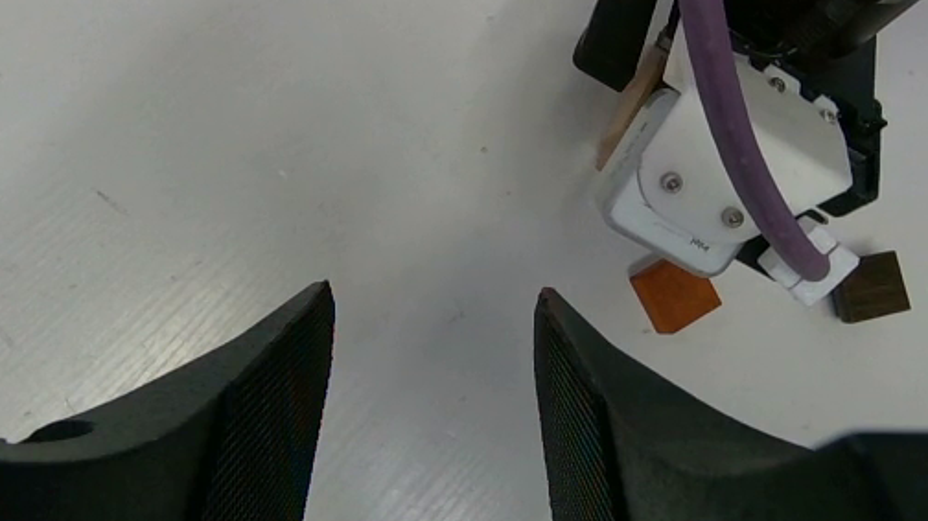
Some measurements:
By how much should the gripper move forward to bring its tips level with the dark brown block at pixel x=871, y=293?
Answer:
0.109 meters
Give the along-axis distance from the fingertip plane to the small reddish-brown block at pixel x=674, y=297.
Answer:
0.098 meters
how much do we shift the wrist sideways to center the fingers on the dark brown block at pixel x=871, y=293
Answer:
right 0.202 meters
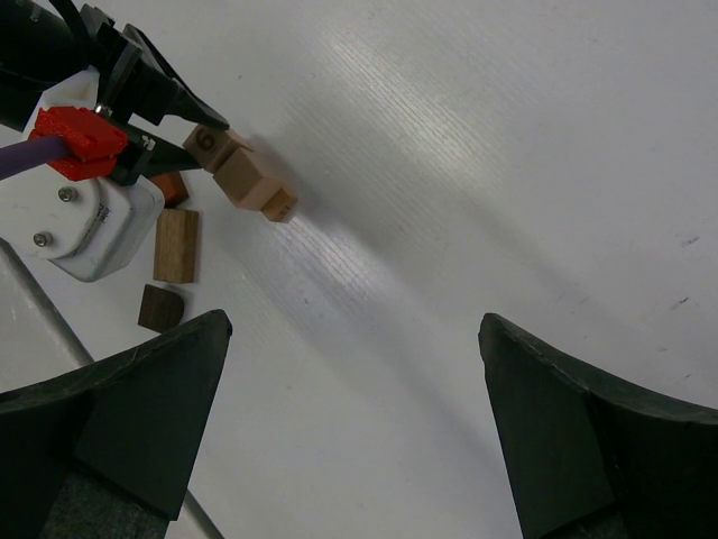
By how much should the gripper move forward to bring its tips level with the small dark block at pixel x=163, y=305?
Answer:
0.119 meters
how much do we shift the wrist sideways to center the fingers on the small dark block at pixel x=163, y=305
Answer:
left 0.161 meters
